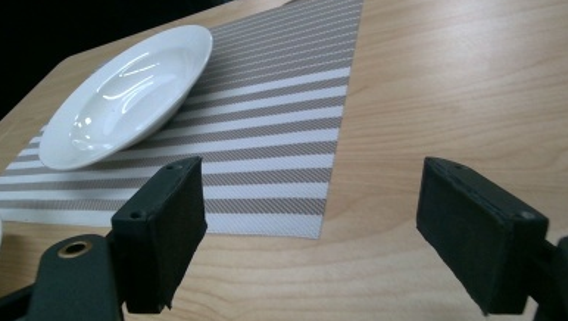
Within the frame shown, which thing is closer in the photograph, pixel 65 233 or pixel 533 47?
pixel 533 47

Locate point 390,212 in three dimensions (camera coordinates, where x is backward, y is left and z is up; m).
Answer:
(-0.172, -0.057, -0.028)

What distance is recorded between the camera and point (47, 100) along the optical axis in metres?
0.534

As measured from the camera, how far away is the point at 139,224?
6.7cm

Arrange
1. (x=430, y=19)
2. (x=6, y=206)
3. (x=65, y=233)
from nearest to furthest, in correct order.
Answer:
(x=430, y=19) < (x=65, y=233) < (x=6, y=206)

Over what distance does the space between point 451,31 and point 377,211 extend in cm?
15.8

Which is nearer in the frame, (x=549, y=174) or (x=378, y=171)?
(x=549, y=174)

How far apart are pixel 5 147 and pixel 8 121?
0.113 meters

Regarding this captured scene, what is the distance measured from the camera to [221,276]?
190 millimetres

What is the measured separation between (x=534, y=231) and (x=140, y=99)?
38.9 centimetres

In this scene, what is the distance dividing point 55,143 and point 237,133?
0.669ft

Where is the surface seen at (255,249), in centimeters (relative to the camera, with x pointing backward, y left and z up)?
(-19.2, 1.7, -5.3)

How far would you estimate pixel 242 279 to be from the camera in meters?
0.183

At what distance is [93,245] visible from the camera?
2.56 inches

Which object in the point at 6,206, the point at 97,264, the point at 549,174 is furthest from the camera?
the point at 6,206

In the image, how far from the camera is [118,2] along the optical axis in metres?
1.377

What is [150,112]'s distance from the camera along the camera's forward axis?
0.348 m

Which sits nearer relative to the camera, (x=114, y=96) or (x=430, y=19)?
(x=430, y=19)

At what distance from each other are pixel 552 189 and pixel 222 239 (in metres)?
0.178

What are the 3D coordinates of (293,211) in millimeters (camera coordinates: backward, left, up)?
(-197, -6, -31)

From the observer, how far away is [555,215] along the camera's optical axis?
140mm

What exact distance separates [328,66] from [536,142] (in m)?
0.159

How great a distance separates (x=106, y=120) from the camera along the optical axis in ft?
1.214
